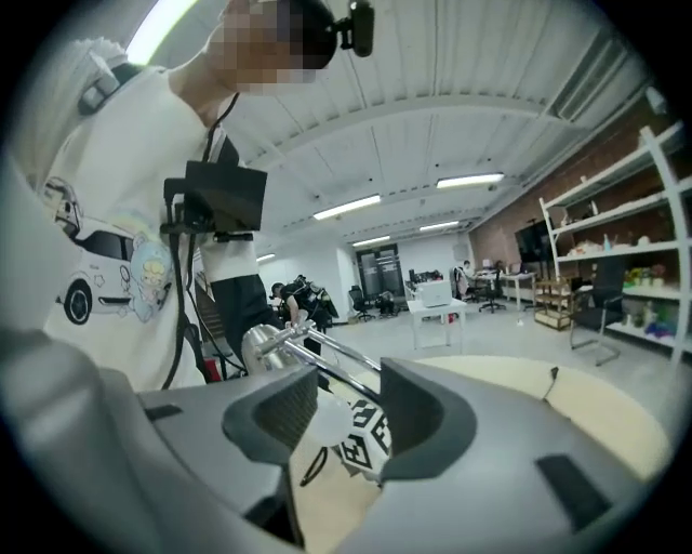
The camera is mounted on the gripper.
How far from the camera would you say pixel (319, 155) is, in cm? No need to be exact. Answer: about 184 cm
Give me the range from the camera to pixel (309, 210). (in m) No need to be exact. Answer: about 3.30 m
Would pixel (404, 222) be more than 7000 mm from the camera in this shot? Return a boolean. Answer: false
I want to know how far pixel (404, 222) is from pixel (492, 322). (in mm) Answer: about 3482 mm
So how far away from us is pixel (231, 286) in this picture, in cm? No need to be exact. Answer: about 23 cm
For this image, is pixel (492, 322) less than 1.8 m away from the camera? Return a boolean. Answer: false
